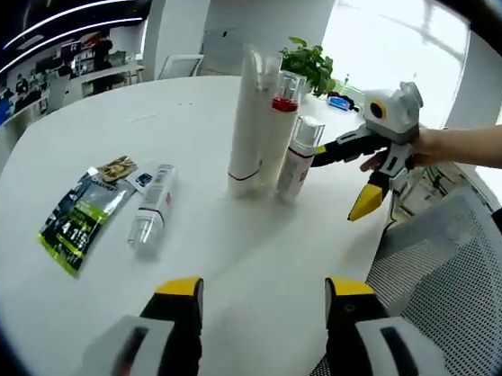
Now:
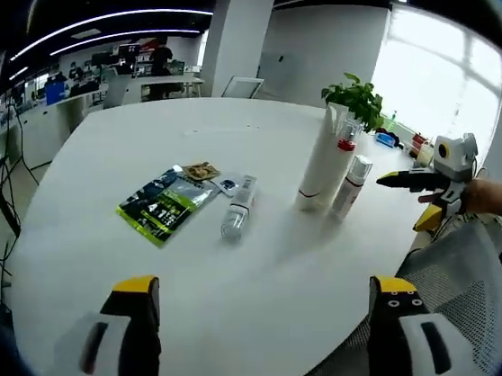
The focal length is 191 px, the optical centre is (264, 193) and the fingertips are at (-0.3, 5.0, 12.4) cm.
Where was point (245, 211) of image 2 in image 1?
[155, 215]
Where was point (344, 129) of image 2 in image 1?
[279, 83]
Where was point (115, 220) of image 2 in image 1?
[36, 251]
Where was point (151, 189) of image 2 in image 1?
[67, 204]
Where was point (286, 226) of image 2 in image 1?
[220, 221]
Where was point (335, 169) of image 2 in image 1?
[272, 138]
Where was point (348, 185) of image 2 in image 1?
[293, 158]
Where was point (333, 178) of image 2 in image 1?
[272, 150]
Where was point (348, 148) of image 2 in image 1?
[288, 109]
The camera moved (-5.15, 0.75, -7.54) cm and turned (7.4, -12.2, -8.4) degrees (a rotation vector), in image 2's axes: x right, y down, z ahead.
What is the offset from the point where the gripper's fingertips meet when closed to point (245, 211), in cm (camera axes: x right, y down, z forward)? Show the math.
Same point in image 1: (155, 215)
Lens distortion: too large to triangulate
Depth by eye ≈ 26.8 cm
Right of the camera = (x − centre x) × depth / focal length = (245 − 264) × 26.8 / 191 = -2.7 cm
Down from the camera = (y − centre y) × depth / focal length = (211 − 193) × 26.8 / 191 = 2.5 cm
From the fingertips = (right, down, depth) − fingertips = (-2.7, 2.5, 26.8) − (-0.3, 5.0, 12.4) = (-2.4, -2.5, 14.4) cm
Is that point where the fingertips would close? no
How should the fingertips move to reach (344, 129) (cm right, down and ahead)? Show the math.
Same point in image 1: (279, 83)
Lens distortion: too large to triangulate
Depth by eye ≈ 27.3 cm
Right of the camera ≈ 12.6 cm
Down from the camera ≈ -10.3 cm
From the fingertips = (right, down, depth) − fingertips = (12.6, -10.3, 27.3) − (-0.3, 5.0, 12.4) = (12.9, -15.3, 14.9) cm
Is that point where the fingertips would close? no
